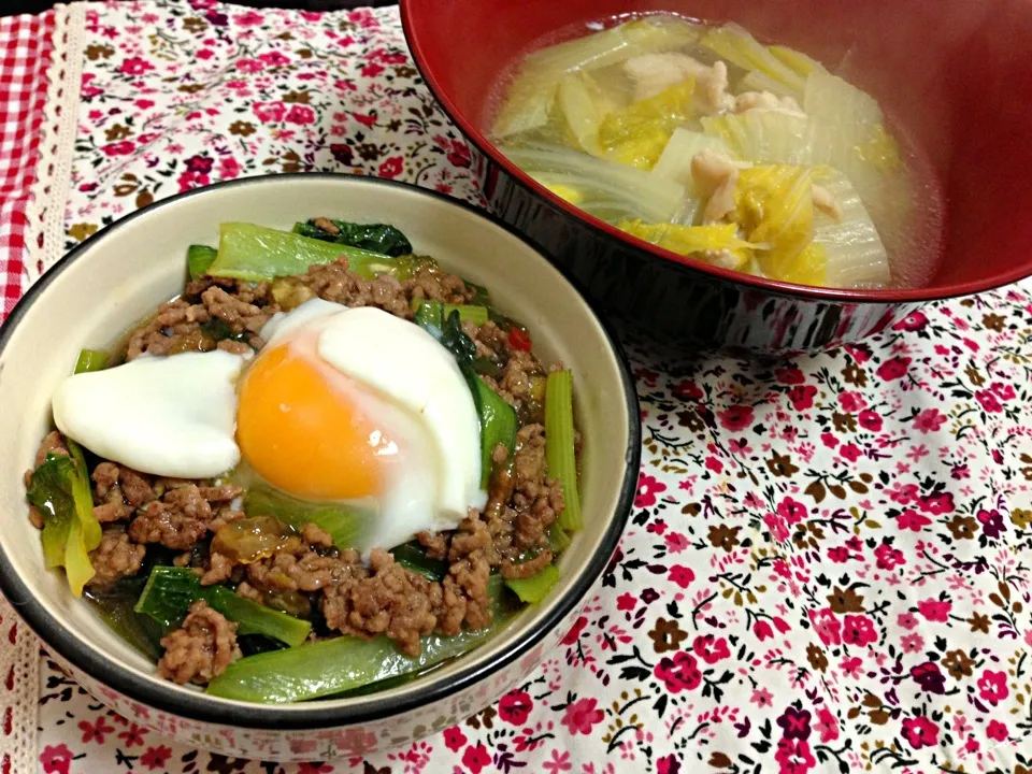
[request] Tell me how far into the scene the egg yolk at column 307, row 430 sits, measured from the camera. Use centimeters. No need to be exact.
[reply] Looks like 25 cm.
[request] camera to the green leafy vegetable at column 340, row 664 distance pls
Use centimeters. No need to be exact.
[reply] I'd say 24 cm.
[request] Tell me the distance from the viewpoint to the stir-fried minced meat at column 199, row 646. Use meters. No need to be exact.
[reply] 0.23 m or so.
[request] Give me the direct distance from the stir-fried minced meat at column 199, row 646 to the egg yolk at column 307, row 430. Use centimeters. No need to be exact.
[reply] My estimate is 5 cm.
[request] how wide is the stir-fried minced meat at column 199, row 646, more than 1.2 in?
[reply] no
